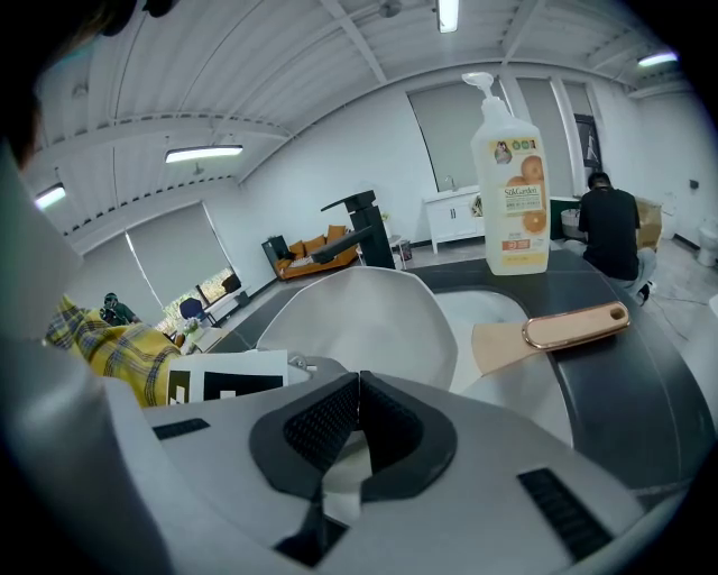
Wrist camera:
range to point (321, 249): 0.24 meters
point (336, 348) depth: 0.31 meters
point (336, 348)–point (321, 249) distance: 0.19 meters
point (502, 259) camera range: 0.21 meters
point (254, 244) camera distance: 3.58 meters
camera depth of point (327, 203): 2.93 meters
